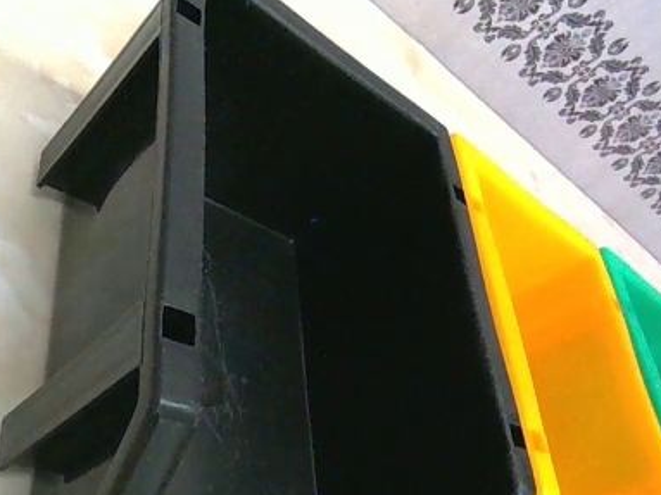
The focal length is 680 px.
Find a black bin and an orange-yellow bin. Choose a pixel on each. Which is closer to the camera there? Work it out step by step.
Black bin: at (283, 482), depth ≈ 22.7 cm
Orange-yellow bin: at (563, 307), depth ≈ 30.8 cm
Compare the depths: 22.7 < 30.8
Answer: black bin
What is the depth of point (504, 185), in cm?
27.0
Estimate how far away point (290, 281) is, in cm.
26.9
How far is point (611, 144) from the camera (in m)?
0.594
